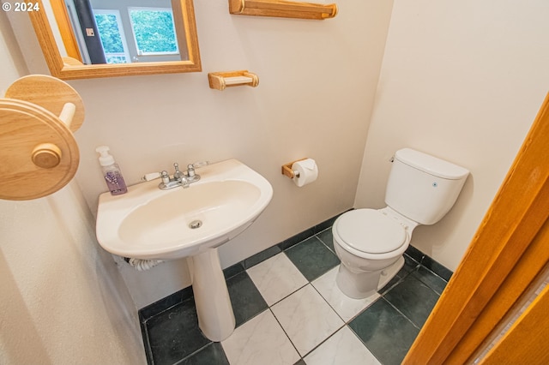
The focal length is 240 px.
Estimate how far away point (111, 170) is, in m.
0.89
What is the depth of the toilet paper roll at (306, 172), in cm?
138.4
